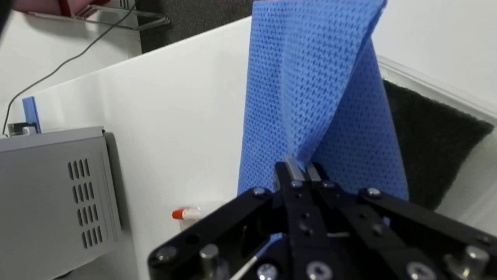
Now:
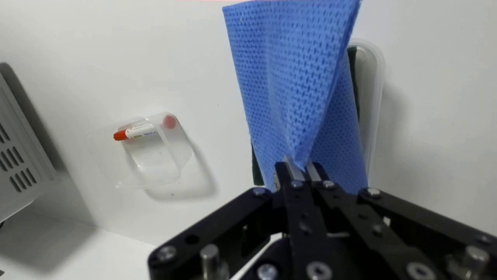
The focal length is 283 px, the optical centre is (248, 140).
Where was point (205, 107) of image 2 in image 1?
hidden
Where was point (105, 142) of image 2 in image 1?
[165, 218]
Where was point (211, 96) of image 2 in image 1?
hidden
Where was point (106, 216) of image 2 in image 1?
out of view
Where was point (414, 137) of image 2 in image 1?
out of view
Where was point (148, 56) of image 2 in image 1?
[216, 144]
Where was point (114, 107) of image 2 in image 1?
[180, 186]
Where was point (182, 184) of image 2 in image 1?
out of view
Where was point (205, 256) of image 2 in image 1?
on the gripper
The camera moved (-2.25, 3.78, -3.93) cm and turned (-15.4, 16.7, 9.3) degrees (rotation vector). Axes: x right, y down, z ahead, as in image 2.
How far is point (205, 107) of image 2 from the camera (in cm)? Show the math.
In image 1: hidden, so can't triangulate
Estimated depth ≈ 40.5 cm
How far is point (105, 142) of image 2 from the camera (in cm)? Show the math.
In image 1: (165, 218)
Lens distortion: small
Without the rotation = (165, 218) rotated by (15.4, -16.7, -9.3) degrees = (80, 165)
Shift in x = 80 - 105 = -25 px
Pixels from centre = 80 - 248 = -168 px
Depth = (focal length · move right - pixels from centre · move ahead) / shift = (283 · (-2.25) - (-168) · (-3.93)) / (-25) = (-636.75 - 660.24) / (-25) = -1296.99 / (-25) = 51.9 cm
